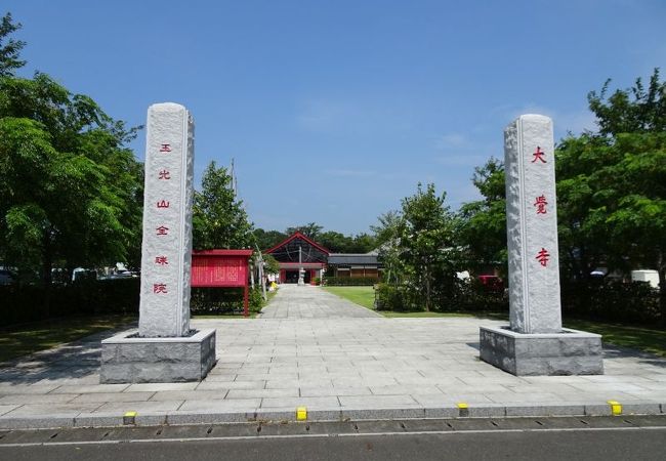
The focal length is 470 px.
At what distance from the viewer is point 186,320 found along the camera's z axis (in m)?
8.38

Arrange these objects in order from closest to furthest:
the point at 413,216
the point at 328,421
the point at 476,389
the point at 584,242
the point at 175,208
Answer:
the point at 328,421, the point at 476,389, the point at 175,208, the point at 584,242, the point at 413,216

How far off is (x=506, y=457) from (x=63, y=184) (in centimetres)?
769

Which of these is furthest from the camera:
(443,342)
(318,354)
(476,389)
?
(443,342)

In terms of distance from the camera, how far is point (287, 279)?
6669cm

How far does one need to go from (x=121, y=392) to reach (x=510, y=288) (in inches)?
271

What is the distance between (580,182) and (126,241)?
14.0 meters

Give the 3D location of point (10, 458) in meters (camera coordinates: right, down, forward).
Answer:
(-3.23, 2.28, 4.71)

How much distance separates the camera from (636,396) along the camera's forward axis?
255 inches

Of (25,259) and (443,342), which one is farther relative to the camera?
(443,342)

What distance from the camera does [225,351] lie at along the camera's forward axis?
10344 millimetres

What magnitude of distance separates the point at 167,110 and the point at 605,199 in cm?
1155

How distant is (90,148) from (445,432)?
1083 centimetres

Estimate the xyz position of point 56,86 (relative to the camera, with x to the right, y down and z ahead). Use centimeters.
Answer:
(-566, -295, 964)

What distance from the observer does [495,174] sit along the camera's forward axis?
1950 cm

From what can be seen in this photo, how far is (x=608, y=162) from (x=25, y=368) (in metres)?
16.4

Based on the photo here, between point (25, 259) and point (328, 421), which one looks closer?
point (328, 421)

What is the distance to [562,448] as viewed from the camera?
194 inches

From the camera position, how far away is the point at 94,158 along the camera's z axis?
12.6m

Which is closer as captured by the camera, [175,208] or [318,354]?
[175,208]

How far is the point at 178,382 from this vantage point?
745cm

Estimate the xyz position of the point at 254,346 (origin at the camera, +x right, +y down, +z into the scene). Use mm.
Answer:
(-1839, 2728, 11031)

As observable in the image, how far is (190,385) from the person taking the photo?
23.8ft
